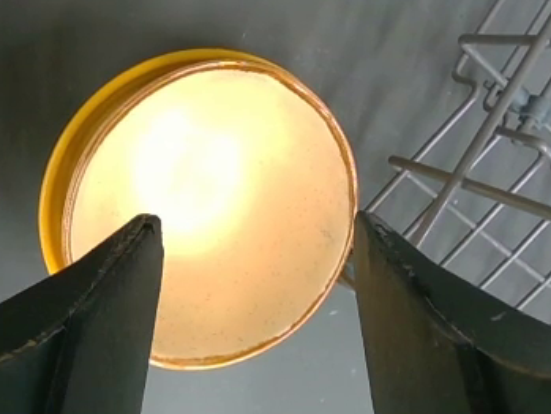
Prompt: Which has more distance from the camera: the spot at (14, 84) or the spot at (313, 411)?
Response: The spot at (313, 411).

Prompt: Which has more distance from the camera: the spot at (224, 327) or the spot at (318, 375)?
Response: The spot at (318, 375).

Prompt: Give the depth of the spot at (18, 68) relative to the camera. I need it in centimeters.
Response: Approximately 25cm.

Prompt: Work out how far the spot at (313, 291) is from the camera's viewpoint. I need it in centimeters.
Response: Approximately 25cm.

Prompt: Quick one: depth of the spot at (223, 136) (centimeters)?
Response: Approximately 26cm.

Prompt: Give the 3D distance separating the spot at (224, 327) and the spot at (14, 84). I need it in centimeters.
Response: Approximately 13cm.

